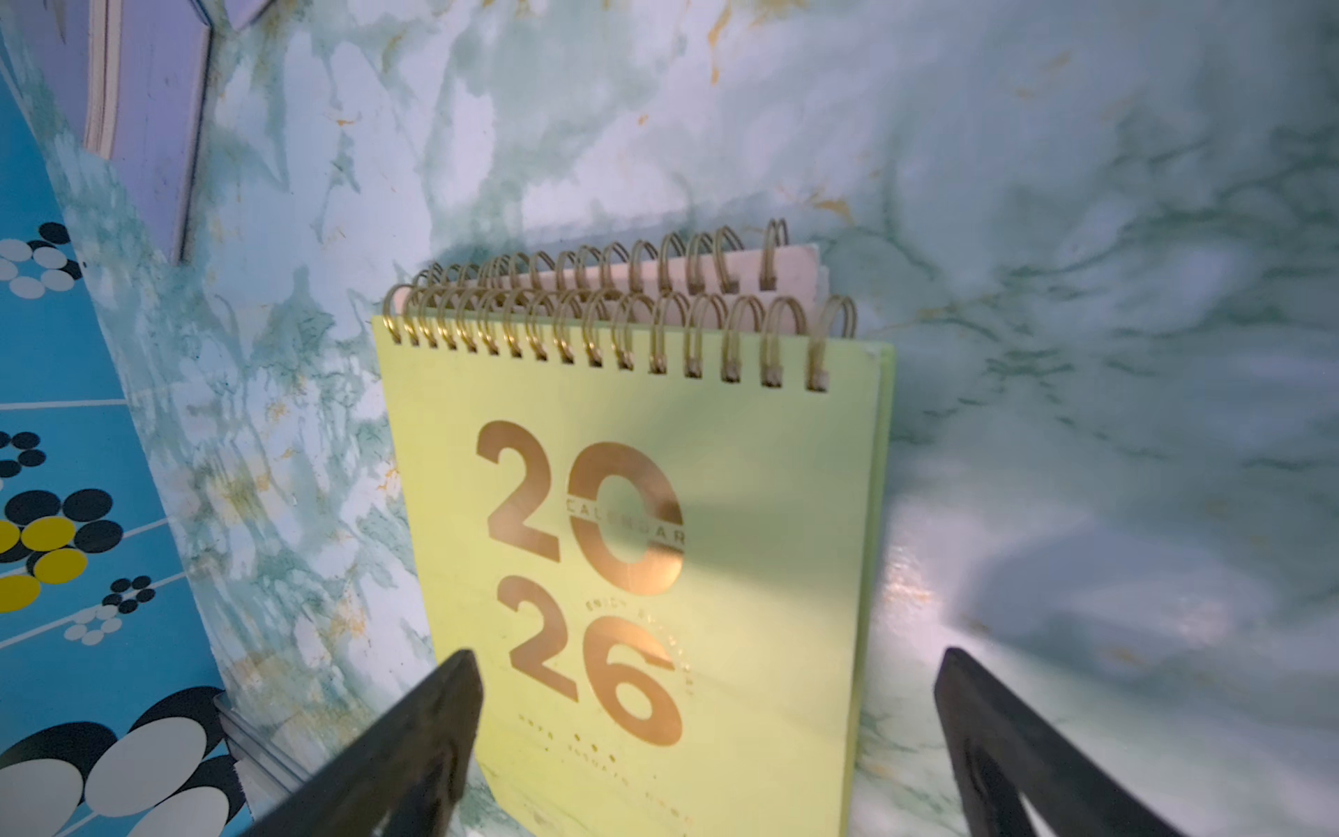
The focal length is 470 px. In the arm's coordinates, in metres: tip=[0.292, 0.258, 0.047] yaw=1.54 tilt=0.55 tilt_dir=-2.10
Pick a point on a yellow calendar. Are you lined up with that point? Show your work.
Yellow calendar: at (639, 448)
Going straight down, the gripper lands at: (732, 627)
Offset right in the image ≈ -0.023 m
Offset up in the image ≈ 0.038 m
Image right, in the arm's axes = (cos(yaw), sin(yaw)) = (cos(1.54), sin(1.54)) = (0.031, 1.000)
Image up, in the arm's axes = (-sin(yaw), cos(yaw)) = (-1.000, 0.031)
Move = offset right × image right + offset up × image up = -0.023 × (0.031, 1.000) + 0.038 × (-1.000, 0.031) = (-0.039, -0.022) m
Goal = tip + move = (0.292, 0.258) + (-0.039, -0.022) = (0.253, 0.236) m
Length of the move = √((-0.039)² + (-0.022)²) = 0.045 m
Lined up (within 0.02 m)? 0.045 ≥ 0.02, so no
